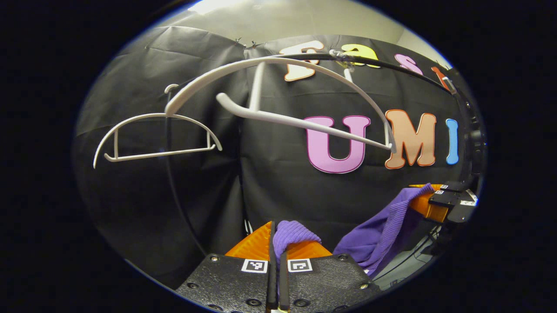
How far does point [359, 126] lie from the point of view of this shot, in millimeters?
502 mm, roughly.
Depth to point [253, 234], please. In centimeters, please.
Depth: 10.4 cm.
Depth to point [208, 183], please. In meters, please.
0.535 m, roughly.
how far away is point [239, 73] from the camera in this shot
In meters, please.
Maybe 0.675 m.
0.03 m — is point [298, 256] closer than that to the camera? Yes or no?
no
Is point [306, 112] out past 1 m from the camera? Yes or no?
no
